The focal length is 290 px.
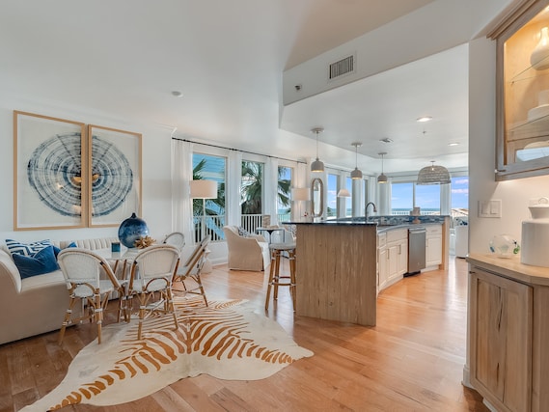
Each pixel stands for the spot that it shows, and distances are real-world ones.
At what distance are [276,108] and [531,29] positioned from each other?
2.74 m

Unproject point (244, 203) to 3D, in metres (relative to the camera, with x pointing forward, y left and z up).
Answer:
(6.87, 0.70, 0.07)

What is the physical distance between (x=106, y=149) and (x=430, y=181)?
17.4 ft

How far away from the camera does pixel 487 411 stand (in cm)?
175

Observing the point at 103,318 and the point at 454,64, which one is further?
the point at 103,318

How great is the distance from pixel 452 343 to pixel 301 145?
468 centimetres

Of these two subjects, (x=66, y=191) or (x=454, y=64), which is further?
(x=66, y=191)

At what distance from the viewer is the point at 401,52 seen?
2.22 meters

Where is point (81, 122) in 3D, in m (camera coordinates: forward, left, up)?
(4.14, 2.75, 1.19)

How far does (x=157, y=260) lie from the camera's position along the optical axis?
2.73 meters

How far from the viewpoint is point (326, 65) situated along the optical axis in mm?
2685

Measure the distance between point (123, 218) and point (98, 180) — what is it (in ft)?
2.21

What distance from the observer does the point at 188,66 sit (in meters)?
2.82

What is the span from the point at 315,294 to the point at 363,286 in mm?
525

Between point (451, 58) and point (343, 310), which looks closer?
point (451, 58)

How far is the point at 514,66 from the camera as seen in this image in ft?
5.91

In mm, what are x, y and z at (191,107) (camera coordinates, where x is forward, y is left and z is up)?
(4003, 1136, 1345)

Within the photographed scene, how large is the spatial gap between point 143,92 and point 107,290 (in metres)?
2.29

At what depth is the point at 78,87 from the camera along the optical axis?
3.35 metres

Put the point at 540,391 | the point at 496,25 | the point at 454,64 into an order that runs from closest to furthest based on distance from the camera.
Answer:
the point at 540,391
the point at 496,25
the point at 454,64

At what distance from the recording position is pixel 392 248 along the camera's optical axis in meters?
4.34

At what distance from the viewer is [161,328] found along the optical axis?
2880 millimetres

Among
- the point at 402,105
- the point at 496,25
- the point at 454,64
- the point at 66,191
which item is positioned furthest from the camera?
the point at 66,191
